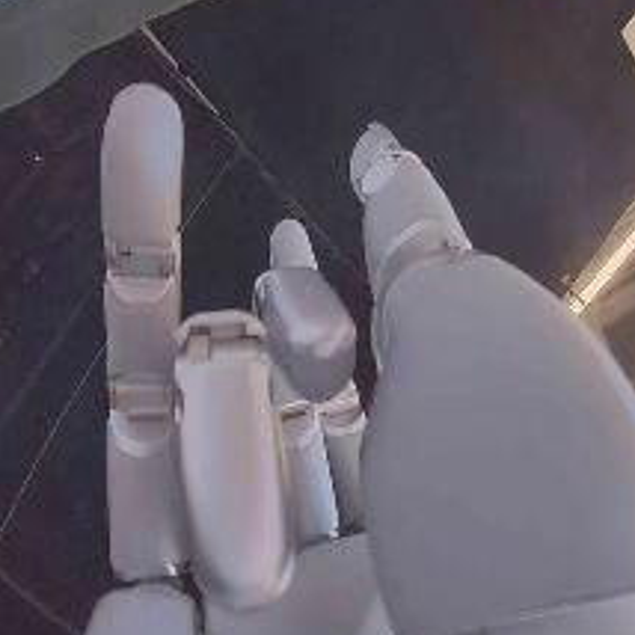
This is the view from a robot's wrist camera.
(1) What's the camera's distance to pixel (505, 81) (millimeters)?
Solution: 918 mm
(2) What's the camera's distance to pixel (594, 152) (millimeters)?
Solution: 964 mm
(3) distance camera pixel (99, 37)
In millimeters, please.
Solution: 314 mm
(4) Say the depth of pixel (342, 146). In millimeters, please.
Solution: 1041 mm
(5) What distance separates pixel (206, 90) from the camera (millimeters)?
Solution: 1009 mm
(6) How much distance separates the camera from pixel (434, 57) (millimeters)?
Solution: 919 mm
